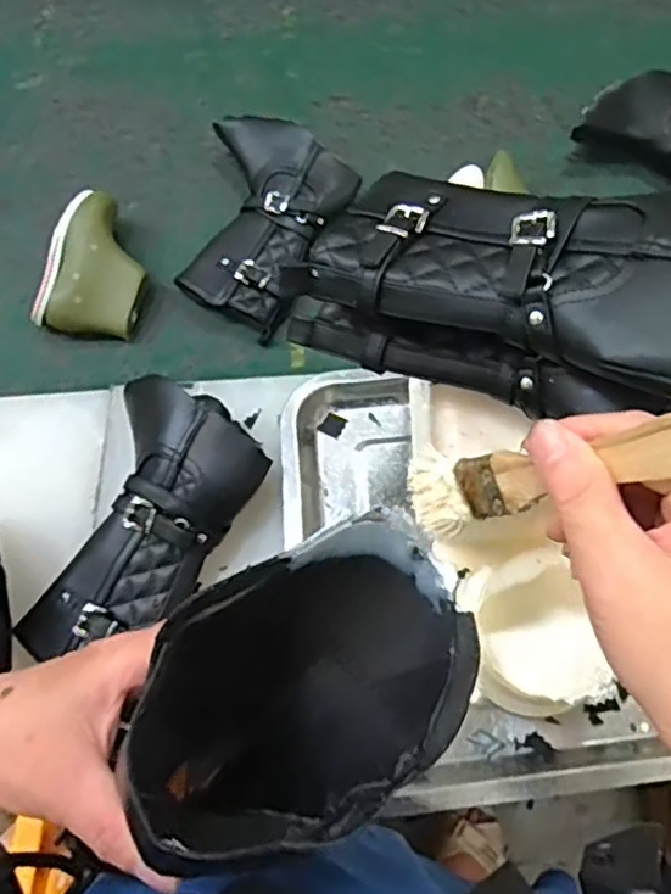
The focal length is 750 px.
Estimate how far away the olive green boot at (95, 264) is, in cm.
65.4
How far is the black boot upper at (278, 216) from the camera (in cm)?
68.3
